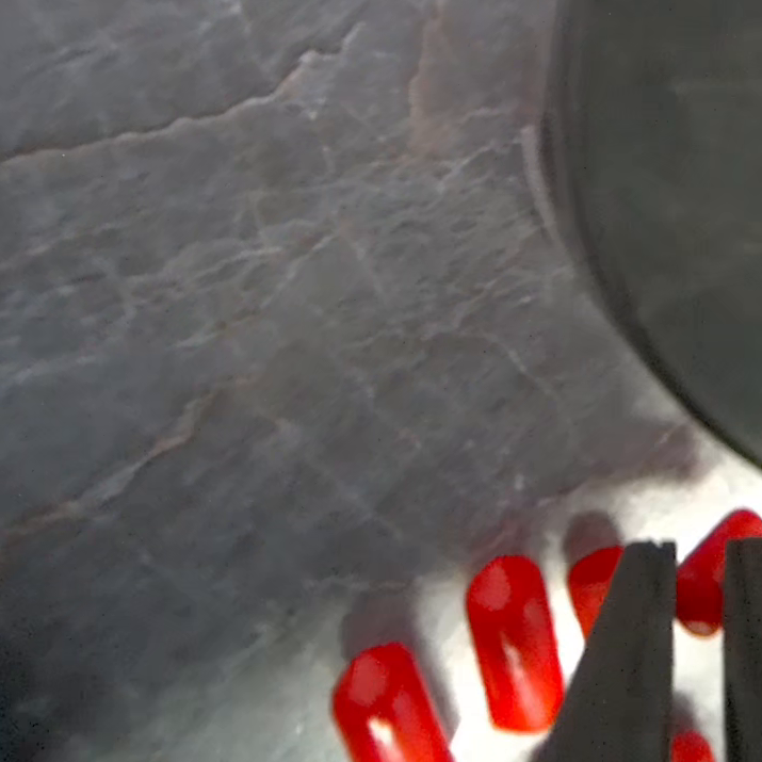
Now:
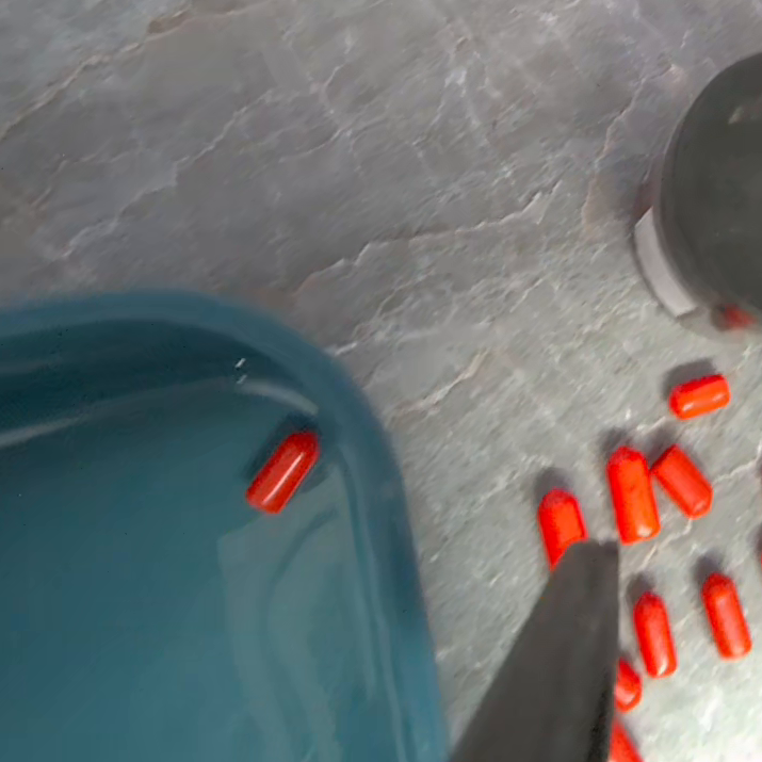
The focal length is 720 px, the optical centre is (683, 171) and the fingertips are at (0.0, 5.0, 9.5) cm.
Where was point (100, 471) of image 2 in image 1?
out of view
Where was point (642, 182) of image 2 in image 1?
[539, 31]
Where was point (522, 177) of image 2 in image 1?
[269, 16]
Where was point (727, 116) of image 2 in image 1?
out of view
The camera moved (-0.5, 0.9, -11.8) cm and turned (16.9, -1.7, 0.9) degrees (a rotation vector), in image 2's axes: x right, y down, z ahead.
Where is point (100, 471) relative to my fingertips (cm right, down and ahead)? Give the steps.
Match in image 1: out of view, so can't triangulate
Depth by eye ≈ 17.7 cm
Right of the camera ≈ -14.4 cm
Down from the camera ≈ 6.9 cm
From the fingertips = (right, down, depth) − fingertips = (-14.4, 6.9, 17.7) − (0.0, 5.0, 9.5) = (-14.4, 1.9, 8.2) cm
Between the fingers? no
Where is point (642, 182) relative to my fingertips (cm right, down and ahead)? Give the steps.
Match in image 1: (539, 31)
Lens distortion: small
With the camera's turn undone = (539, 31) rotated by (-16.9, 1.7, -0.9) degrees = (562, 248)
Disparity in x = 562 − 642 = -80 px
Pixels from centre = 562 − 683 = -121 px
Depth = (focal length × move right − pixels from centre × move ahead) / disparity = (720 × (-0.5) − (-121) × (-11.8)) / (-80) = (-360 − 1427.8) / (-80) = -1787.8 / (-80) = 22.3 cm
Right of the camera = (x − centre x) × depth / focal length = (642 − 683) × 22.3 / 720 = -1.3 cm
Down from the camera = (y − centre y) × depth / focal length = (182 − 171) × 22.3 / 720 = 0.3 cm
From the fingertips = (right, down, depth) − fingertips = (-1.3, 0.3, 22.3) − (0.0, 5.0, 9.5) = (-1.3, -4.7, 12.8) cm
Between the fingers? no
